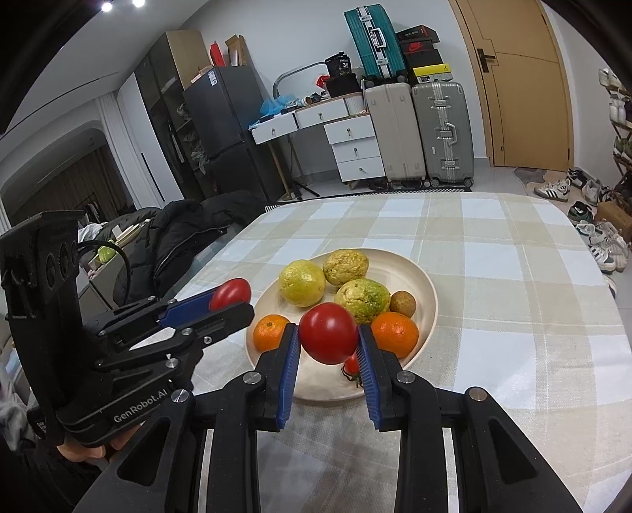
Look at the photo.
Question: I'm wondering how far point (503, 238) is from point (226, 119). (in meters)
Answer: Around 2.99 meters

Question: what depth is point (226, 119) at
(in meters)
Answer: Around 2.24 meters

Question: What's the range from the camera to point (186, 112)? (in meters)
Answer: Around 2.38 meters

Question: Please compute the straight-line distance between point (304, 195) and point (384, 403). (in meters)
Answer: Around 3.00 meters

Question: distance from camera to point (304, 195)? (in meters)
Answer: Around 2.88 meters

